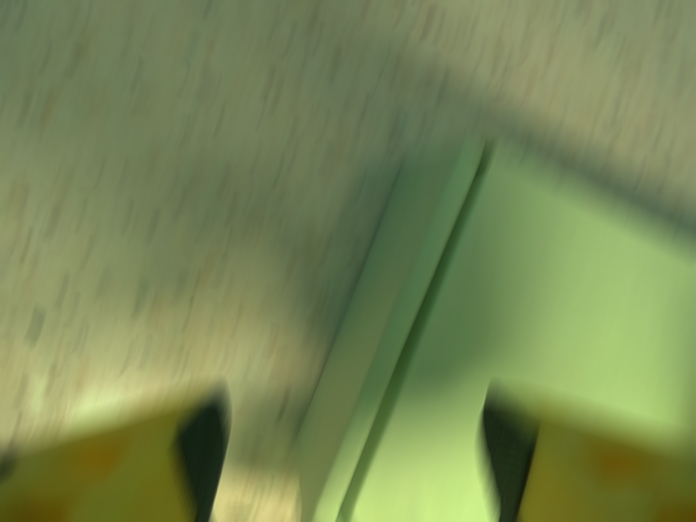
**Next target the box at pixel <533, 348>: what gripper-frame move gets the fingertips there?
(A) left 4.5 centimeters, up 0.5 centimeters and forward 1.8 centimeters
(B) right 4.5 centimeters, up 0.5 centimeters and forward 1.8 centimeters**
(B) right 4.5 centimeters, up 0.5 centimeters and forward 1.8 centimeters

